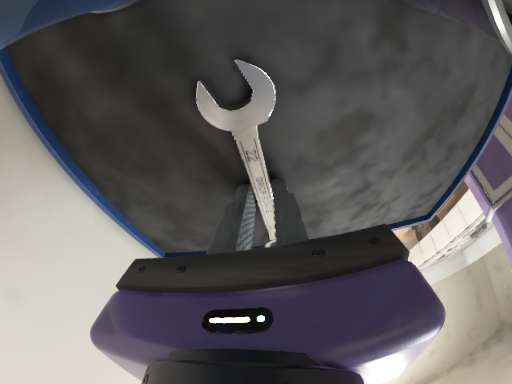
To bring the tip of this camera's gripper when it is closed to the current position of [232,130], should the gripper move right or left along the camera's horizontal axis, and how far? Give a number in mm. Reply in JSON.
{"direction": "left", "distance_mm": 22}

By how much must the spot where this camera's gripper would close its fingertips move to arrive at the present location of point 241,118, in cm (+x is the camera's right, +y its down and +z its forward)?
(-1.6, -4.7, -6.2)

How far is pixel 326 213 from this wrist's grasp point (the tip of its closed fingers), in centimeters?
9.2

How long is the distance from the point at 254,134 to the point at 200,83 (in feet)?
0.16

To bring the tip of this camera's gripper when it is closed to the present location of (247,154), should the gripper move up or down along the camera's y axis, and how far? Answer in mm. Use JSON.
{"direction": "up", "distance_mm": 28}

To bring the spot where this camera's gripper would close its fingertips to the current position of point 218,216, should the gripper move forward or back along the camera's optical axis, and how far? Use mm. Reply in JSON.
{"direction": "forward", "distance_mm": 36}

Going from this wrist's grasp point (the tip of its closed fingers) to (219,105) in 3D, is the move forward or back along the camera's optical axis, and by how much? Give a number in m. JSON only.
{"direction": "back", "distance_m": 0.068}

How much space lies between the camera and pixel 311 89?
0.12m

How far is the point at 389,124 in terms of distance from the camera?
13.6 centimetres

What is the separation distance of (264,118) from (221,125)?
0.03 meters

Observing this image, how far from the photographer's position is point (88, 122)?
0.12 meters

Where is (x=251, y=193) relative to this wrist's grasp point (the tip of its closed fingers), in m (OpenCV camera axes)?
(-0.011, 0.000, -0.005)

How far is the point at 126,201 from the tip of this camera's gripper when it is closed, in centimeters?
14.4

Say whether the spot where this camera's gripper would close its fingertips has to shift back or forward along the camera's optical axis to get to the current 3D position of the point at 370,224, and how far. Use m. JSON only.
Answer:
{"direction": "forward", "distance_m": 0.083}

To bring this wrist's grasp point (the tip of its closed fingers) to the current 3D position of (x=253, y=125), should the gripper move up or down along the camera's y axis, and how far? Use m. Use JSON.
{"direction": "up", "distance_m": 0.044}

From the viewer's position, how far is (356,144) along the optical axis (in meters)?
0.15

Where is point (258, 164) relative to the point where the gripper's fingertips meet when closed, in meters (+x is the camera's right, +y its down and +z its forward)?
(-0.005, -0.022, -0.030)

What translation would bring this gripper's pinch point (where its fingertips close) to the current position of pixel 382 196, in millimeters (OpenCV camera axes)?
(142, 4, 29)

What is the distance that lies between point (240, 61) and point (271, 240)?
0.690 ft

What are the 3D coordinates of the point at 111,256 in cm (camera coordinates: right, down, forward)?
(-16.4, 7.3, 18.9)
